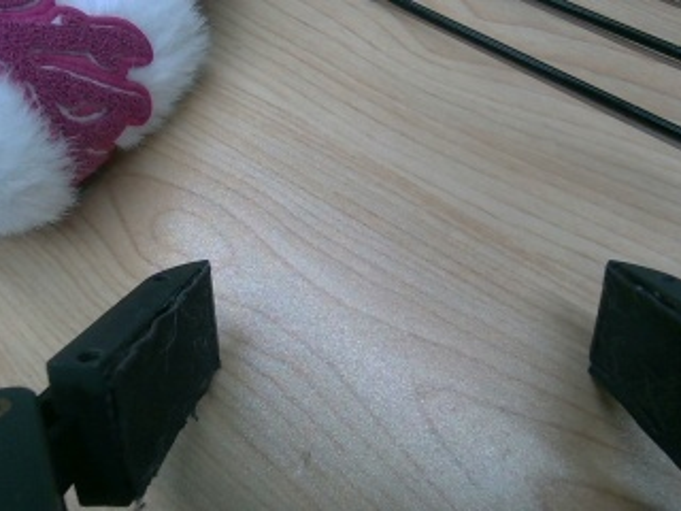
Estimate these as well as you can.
The spot at 603,145 has a depth from the camera of one hundred twenty-five millimetres.
The distance from the spot at 303,401 to the spot at 81,118 is eighty-one millimetres.
The front-to-back separation from the spot at 303,401 back to the spot at 669,22 is fifty-one millimetres.
